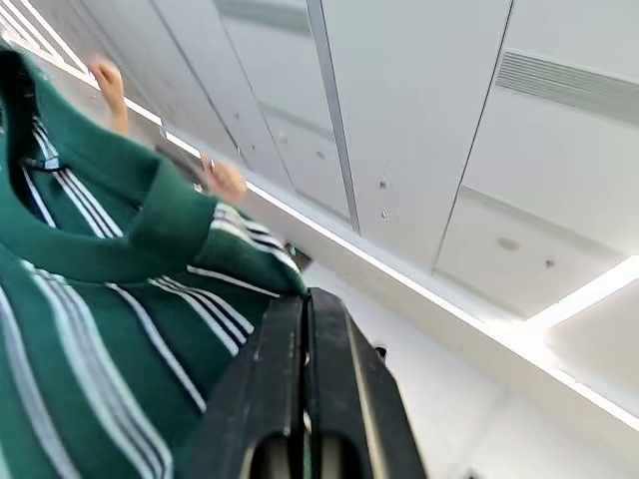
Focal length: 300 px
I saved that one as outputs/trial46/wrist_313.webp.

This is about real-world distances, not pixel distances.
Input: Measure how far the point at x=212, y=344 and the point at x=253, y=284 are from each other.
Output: 2.7cm
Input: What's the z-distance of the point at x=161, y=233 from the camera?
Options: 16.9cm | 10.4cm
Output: 10.4cm
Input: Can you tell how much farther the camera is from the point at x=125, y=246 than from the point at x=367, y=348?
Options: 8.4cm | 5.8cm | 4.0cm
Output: 4.0cm
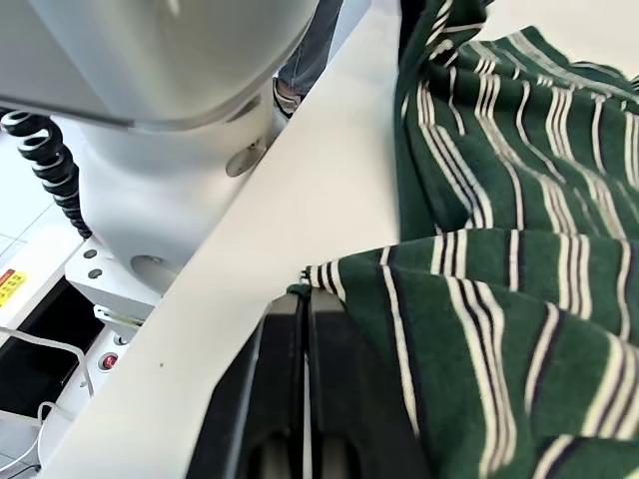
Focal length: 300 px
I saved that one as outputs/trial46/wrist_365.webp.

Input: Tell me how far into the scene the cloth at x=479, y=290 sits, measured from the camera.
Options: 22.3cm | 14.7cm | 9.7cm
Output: 9.7cm
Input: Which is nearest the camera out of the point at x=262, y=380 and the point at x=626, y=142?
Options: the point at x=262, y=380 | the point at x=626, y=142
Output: the point at x=262, y=380
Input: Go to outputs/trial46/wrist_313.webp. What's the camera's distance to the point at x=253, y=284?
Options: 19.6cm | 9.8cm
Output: 9.8cm
